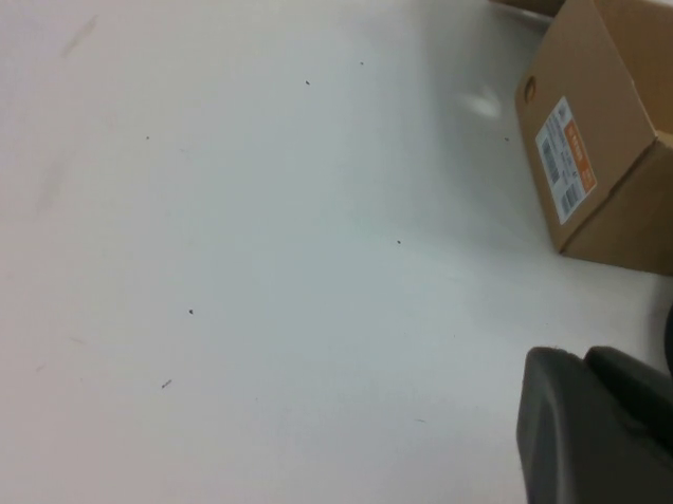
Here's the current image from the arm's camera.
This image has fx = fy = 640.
Is it the point at [338, 44] or the point at [52, 96] that's closer to the camera? Tell me briefly. the point at [52, 96]
Is it the point at [59, 40] or the point at [109, 414] that's closer to the camera? Tell me briefly. the point at [109, 414]
Is it the point at [524, 171] or the point at [396, 221] that's closer to the camera? Tell me briefly. the point at [396, 221]
Could you check if the point at [393, 288] is closer to the camera than 30cm? no
What is the Euclidean distance between the point at [396, 221] and the point at [338, 44]? Tell me briefly. roughly 22.0cm
how far is the point at [524, 171] from the point at [109, 414] in real life
Tell me briefly. About 40.4cm apart.
The point at [59, 40] from the point at [393, 288], distance? Tell me briefly. approx 34.0cm
